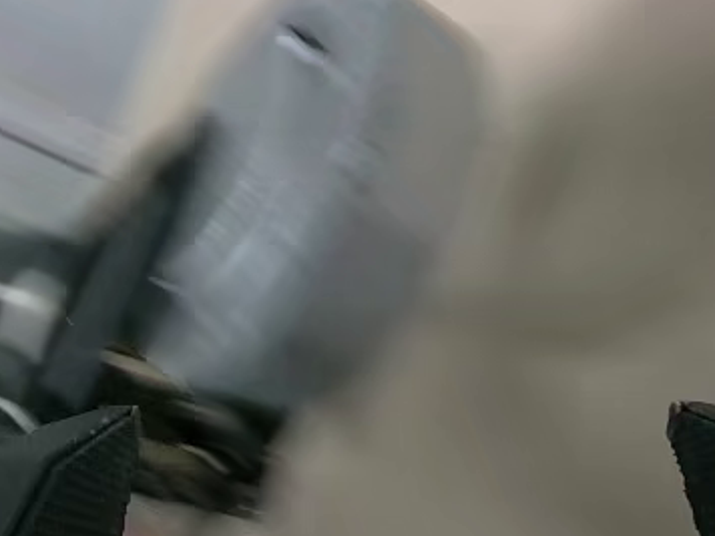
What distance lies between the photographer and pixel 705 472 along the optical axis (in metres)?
0.095

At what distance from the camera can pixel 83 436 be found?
0.263 feet

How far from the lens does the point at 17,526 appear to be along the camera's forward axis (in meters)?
0.064

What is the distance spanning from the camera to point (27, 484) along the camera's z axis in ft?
0.223

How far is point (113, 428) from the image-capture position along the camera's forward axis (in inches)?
3.44

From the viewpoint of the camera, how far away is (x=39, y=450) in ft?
0.247

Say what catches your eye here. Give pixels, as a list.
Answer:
- disc [302, 199]
